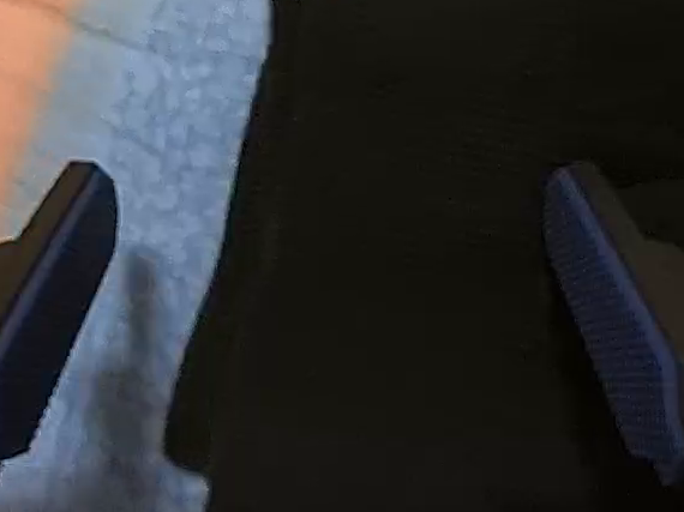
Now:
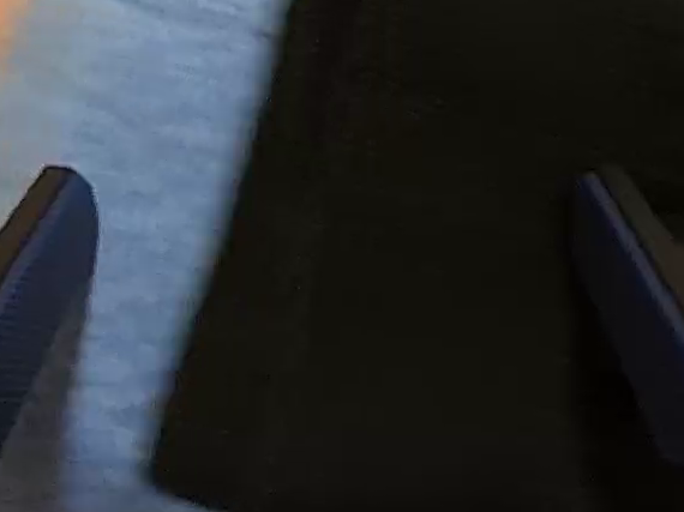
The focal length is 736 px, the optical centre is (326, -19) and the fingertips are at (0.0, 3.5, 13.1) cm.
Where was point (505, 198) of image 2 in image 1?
[482, 199]
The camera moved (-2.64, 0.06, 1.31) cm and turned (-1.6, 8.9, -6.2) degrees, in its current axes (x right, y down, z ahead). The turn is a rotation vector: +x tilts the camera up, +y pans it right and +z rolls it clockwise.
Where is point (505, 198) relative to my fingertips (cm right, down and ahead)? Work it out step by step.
In image 1: (482, 199)
Lens distortion: large, but it has little effect on this depth
With the camera's turn undone = (482, 199) rotated by (1.6, -8.9, 6.2) degrees = (342, 182)
Disparity in x = 342 − 505 = -163 px
Pixels from centre = 342 − 326 = 16 px
Depth = (focal length × move right − pixels from centre × move ahead) / disparity = (736 × (-2.64) − 16 × 1.31) / (-163) = (-1943.04 − 20.96) / (-163) = -1964 / (-163) = 12.0 cm
Right of the camera ≈ 3.1 cm
Down from the camera ≈ 3.7 cm
From the fingertips = (right, down, depth) − fingertips = (3.1, 3.7, 12.0) − (0.0, 3.5, 13.1) = (3.1, 0.2, -1.1) cm
Between the fingers? maybe
